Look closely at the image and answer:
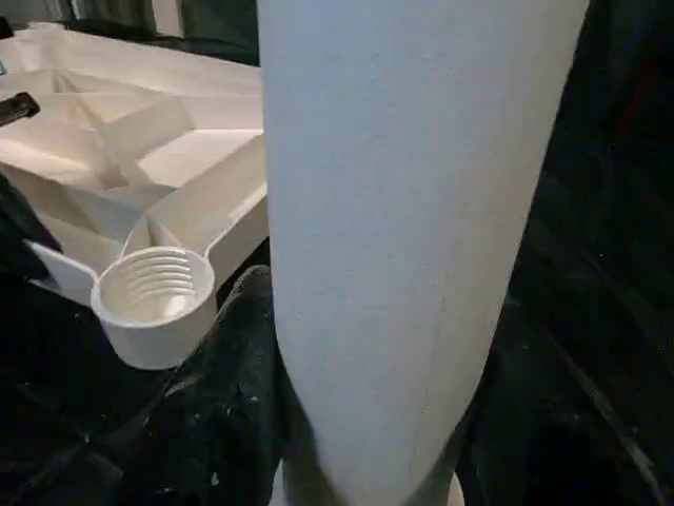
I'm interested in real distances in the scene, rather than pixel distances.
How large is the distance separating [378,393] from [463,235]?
0.029 m

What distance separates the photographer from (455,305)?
0.061 m

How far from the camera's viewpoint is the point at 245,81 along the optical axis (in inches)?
19.02

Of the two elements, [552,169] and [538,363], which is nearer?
[538,363]

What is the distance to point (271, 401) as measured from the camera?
0.220 ft

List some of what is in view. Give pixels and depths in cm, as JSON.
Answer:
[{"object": "empty round threaded corner socket", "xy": [157, 300], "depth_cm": 22.9}]

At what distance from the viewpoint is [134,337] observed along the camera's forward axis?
20.1 cm

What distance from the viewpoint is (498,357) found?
68 mm

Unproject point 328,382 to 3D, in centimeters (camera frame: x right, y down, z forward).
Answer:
(-0.2, 2.1, 6.8)

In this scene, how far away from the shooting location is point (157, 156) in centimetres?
37.9

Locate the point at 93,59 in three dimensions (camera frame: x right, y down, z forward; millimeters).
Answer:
(-316, -255, 530)

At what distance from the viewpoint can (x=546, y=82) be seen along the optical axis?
51mm

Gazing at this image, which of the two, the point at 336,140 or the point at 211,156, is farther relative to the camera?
the point at 211,156

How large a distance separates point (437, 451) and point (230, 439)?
0.128 feet

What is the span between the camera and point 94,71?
1.729 feet
